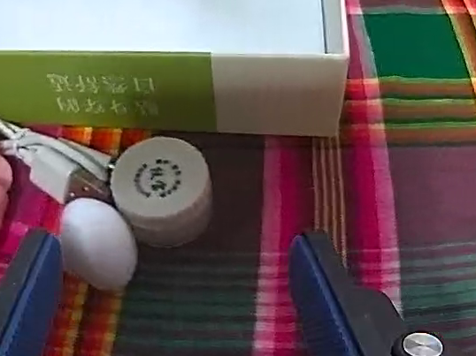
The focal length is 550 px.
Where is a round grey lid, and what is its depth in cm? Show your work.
Position in the image: (162, 189)
Opposite edges: (161, 137), (161, 246)
Span in pixels = 246 − 137 = 109 px
Real span ≈ 3.0 cm
Distance from the camera = focal length × real span / span in pixels = 550 × 3.0 / 109 = 15.1 cm
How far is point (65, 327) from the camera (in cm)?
13.8
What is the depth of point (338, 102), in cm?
15.2
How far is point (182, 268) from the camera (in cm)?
14.6
